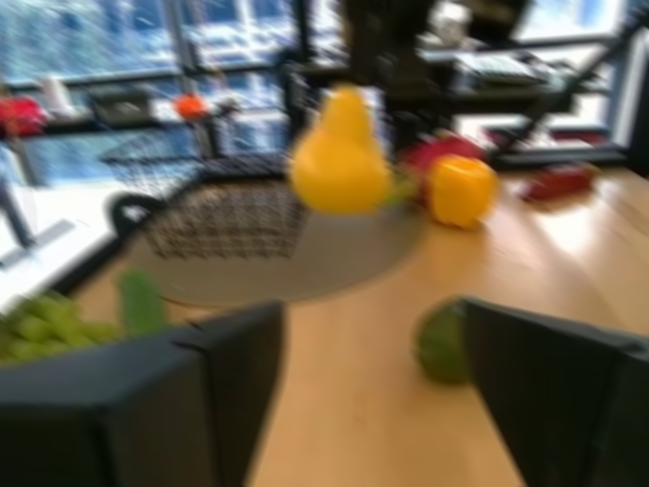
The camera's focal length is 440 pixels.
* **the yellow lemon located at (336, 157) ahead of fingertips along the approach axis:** 22 centimetres
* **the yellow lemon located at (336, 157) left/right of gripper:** Left
